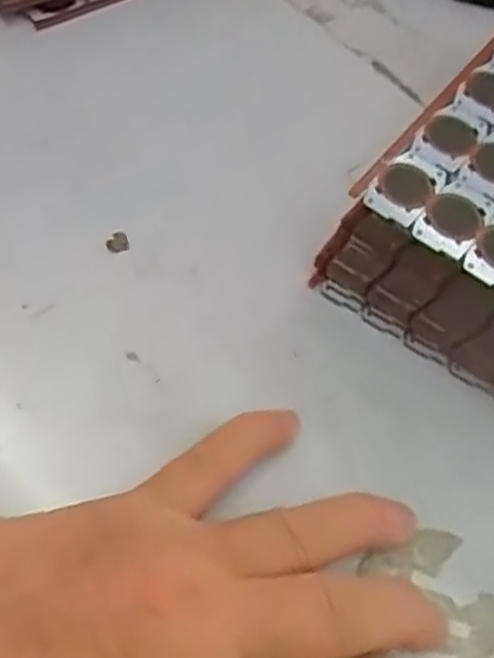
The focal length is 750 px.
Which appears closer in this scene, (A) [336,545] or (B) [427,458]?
(A) [336,545]

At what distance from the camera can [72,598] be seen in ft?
0.605

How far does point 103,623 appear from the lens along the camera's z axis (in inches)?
7.10

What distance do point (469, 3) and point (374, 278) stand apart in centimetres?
19.9

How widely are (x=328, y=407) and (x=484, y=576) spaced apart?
0.070m

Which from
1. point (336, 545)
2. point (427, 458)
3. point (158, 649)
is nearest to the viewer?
point (158, 649)

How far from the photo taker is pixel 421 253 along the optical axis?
0.819 feet

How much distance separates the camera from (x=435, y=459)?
265mm

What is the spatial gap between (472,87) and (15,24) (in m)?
0.214

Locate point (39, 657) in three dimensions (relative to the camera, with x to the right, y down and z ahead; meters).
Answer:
(-0.046, 0.072, 0.175)

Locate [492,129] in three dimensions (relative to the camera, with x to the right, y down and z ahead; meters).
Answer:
(0.085, -0.070, 0.258)

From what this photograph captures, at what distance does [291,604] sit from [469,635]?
2.77 inches

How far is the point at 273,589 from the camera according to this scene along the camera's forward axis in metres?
0.204

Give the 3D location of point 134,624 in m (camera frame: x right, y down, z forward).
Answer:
(-0.026, 0.067, 0.181)

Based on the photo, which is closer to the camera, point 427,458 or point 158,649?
point 158,649

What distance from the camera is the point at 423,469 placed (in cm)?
26.3

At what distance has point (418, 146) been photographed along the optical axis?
24.9 centimetres

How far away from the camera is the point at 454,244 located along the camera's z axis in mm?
231

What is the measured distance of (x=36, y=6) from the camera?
337 mm

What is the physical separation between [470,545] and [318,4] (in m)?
0.265

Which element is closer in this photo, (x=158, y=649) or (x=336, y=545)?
(x=158, y=649)

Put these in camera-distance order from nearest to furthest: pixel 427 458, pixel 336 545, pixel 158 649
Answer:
pixel 158 649
pixel 336 545
pixel 427 458
